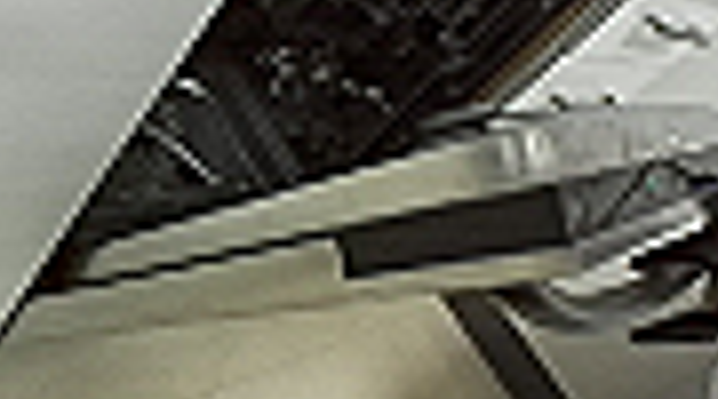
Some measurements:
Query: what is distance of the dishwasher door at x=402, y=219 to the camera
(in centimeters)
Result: about 43.4 cm
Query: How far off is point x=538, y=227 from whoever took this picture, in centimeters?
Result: about 40.4 cm
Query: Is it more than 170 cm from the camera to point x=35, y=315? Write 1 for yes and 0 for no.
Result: 0
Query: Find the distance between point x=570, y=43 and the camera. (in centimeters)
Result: about 103.3 cm
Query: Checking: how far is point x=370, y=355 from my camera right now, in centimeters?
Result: about 148.3 cm
